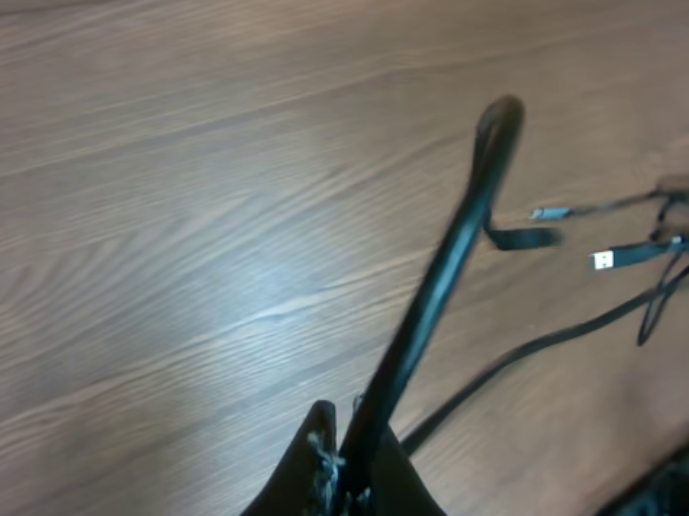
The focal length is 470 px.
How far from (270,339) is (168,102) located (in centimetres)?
27.5

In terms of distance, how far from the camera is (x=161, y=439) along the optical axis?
43.4cm

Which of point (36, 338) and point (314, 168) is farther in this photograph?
point (314, 168)

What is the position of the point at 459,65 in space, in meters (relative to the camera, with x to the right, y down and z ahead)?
(0.155, -0.259, 0.632)

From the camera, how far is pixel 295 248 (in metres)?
0.510

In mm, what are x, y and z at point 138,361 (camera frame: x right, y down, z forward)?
(-192, 97, 443)

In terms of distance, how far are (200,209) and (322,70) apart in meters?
0.229

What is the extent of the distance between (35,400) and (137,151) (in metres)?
0.252

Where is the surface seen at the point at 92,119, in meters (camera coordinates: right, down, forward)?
(-0.255, -0.140, 0.480)

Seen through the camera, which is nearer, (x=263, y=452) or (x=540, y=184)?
(x=263, y=452)

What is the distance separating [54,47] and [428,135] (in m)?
0.422

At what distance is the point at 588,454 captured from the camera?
0.559m

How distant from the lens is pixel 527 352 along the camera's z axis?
1.852ft

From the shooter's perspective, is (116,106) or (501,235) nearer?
(116,106)

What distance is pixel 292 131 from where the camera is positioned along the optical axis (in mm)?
541

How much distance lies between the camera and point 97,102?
48.5cm

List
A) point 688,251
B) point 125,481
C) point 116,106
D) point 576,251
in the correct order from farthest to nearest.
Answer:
point 688,251
point 576,251
point 116,106
point 125,481

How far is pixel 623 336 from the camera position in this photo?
612 mm

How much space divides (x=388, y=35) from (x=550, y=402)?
504 mm

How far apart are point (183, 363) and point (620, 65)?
0.763 m

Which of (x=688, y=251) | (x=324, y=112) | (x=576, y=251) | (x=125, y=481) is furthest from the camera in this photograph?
(x=688, y=251)

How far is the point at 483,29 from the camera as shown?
2.166 ft

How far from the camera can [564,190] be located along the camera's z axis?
637 mm
